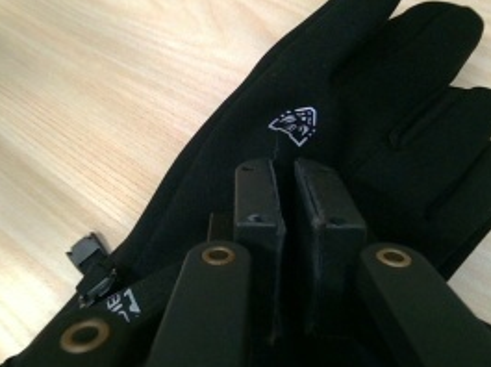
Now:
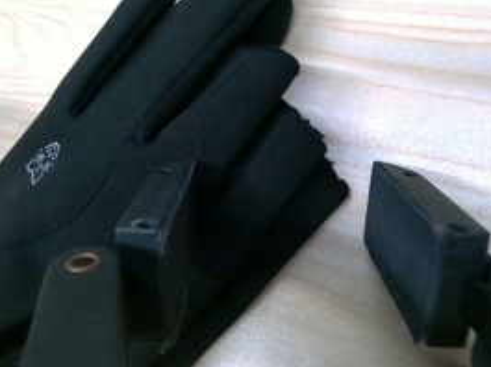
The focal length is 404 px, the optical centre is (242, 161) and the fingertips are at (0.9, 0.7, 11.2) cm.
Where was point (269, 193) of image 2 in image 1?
[422, 195]
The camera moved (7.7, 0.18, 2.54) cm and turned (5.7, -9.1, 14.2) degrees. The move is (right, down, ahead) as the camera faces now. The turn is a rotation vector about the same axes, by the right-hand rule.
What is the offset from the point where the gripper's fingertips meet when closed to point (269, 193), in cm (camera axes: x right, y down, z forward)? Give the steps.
Match in image 1: (422, 195)
Lens distortion: small
Corrected for the turn = (422, 195) rotated by (-5.7, 9.1, -14.2) degrees = (515, 182)
Parallax in x = 515 - 269 = 246 px
Pixels from centre = 515 - 242 = 273 px
Depth = (focal length · move right - pixels from centre · move ahead) / parallax = (404 · 7.7 - 273 · 2.54) / 246 = (3110.8 - 693.42) / 246 = 2417.38 / 246 = 9.8 cm
Right of the camera = (x - centre x) · depth / focal length = (269 - 242) · 9.8 / 404 = 0.7 cm
Down from the camera = (y - centre y) · depth / focal length = (193 - 161) · 9.8 / 404 = 0.8 cm
Offset = (right, down, depth) - fingertips = (0.7, 0.8, 9.8) - (0.9, 0.7, 11.2) = (-0.2, 0.1, -1.4) cm
Is that point where the fingertips would close? yes
